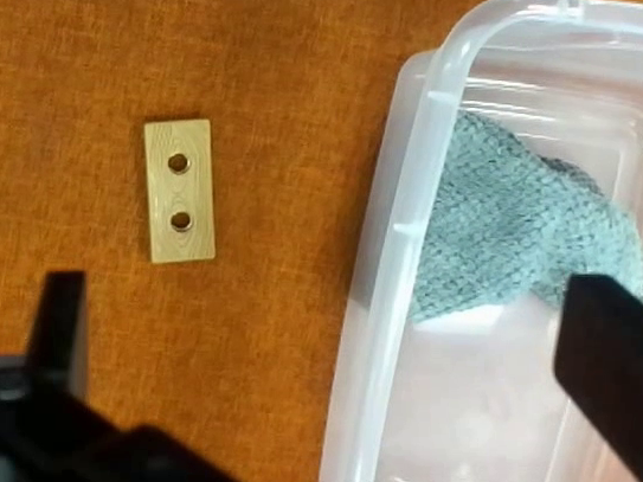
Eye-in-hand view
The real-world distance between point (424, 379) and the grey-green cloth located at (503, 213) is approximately 140 millimetres.
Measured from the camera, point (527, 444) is 650 millimetres away.
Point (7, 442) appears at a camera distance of 101 millimetres.
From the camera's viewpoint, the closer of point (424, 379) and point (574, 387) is point (574, 387).
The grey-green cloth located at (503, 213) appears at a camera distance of 542 millimetres.
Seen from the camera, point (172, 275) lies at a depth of 554 millimetres.
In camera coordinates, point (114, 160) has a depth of 525 millimetres.
